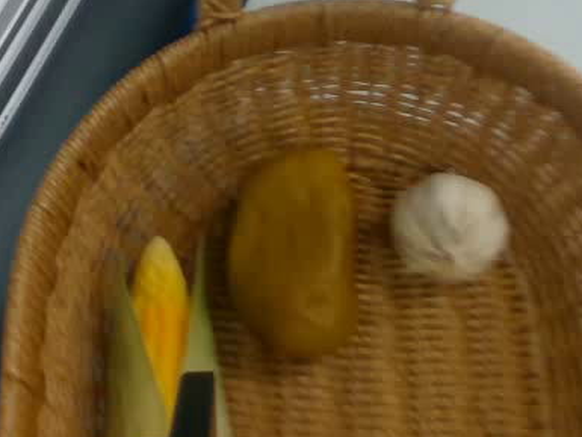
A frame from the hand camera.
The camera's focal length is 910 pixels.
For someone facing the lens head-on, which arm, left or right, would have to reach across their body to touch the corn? left
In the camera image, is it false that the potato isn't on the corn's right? yes
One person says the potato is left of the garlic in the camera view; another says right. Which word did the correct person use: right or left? left
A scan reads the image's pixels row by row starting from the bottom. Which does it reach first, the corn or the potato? the corn
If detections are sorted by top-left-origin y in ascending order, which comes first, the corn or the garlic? the garlic
